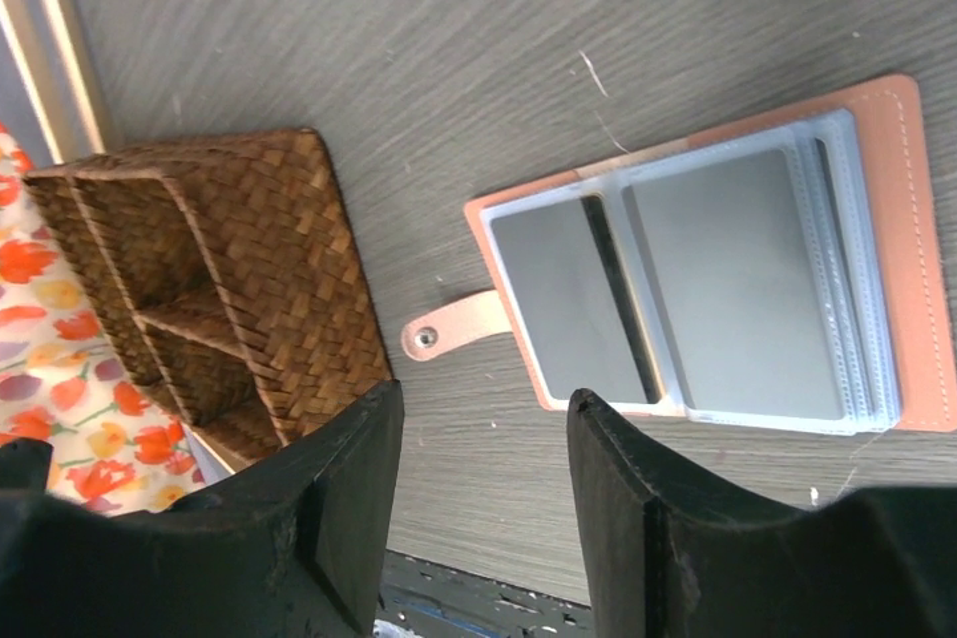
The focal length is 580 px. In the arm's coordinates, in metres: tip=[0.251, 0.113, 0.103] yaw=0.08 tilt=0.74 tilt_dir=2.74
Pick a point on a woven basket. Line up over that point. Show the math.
Woven basket: pixel (197, 225)
Spot straight below the gripper: (637, 278)
Error right in the picture ≈ -0.173 m
Error up in the picture ≈ 0.001 m
Picture right, in the arm's axes = (cos(yaw), sin(yaw)) = (cos(0.08), sin(0.08)) = (0.997, 0.080)
Picture up, in the arm's axes = (-sin(yaw), cos(yaw)) = (-0.080, 0.997)
Move = error right × picture right + error up × picture up = -0.173 × (0.997, 0.080) + 0.001 × (-0.080, 0.997) = (-0.173, -0.013) m
Goal = tip + move = (0.251, 0.113) + (-0.173, -0.013) = (0.078, 0.100) m
Length of the move = √((-0.173)² + (-0.013)²) = 0.173 m
Lined up to begin with (within 0.02 m)? 0.173 ≥ 0.02, so no
